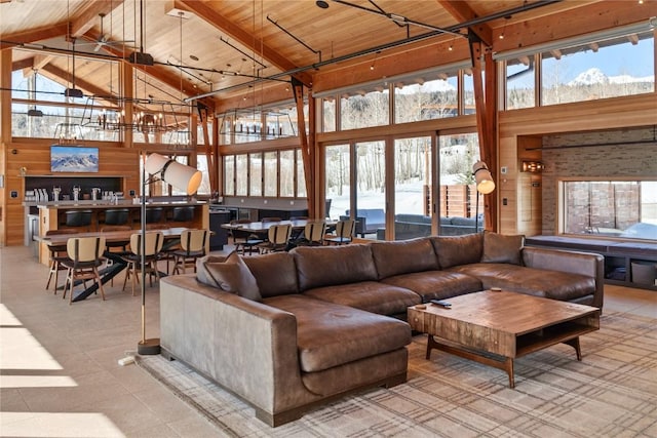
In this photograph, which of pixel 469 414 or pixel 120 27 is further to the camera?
pixel 120 27

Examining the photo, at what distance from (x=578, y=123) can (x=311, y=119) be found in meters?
6.71

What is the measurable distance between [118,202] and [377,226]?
576cm

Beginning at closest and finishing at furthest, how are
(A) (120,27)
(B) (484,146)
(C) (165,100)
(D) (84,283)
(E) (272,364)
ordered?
(E) (272,364), (D) (84,283), (B) (484,146), (A) (120,27), (C) (165,100)

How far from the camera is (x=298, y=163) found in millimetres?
14586

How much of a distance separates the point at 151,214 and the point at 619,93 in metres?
8.61

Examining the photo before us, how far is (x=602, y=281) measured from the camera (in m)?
5.74

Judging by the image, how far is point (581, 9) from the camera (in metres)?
7.97

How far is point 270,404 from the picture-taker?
3.10m

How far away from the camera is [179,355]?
4.12 metres

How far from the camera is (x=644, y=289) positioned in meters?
7.42

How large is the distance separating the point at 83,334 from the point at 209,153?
13211mm

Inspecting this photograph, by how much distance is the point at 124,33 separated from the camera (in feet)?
43.9

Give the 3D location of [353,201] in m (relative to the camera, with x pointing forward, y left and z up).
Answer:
(12.65, -0.60, 0.42)

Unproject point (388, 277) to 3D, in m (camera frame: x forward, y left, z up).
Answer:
(5.58, -0.63, -0.62)

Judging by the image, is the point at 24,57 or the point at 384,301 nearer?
the point at 384,301

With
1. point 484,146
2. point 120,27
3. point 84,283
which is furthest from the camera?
point 120,27

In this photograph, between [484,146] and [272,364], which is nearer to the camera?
[272,364]

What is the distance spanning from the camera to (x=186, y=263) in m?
8.52

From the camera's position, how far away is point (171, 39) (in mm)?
13250

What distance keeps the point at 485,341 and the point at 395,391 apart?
2.43ft

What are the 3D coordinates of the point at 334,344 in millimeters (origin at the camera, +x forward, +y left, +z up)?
(3309, -35, -785)

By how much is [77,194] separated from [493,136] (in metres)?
10.6
